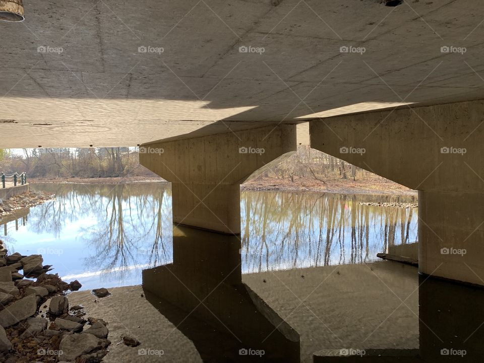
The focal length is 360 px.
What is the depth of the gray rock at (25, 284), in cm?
759.4
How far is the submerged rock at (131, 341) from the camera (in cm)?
538.3
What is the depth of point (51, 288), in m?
7.543
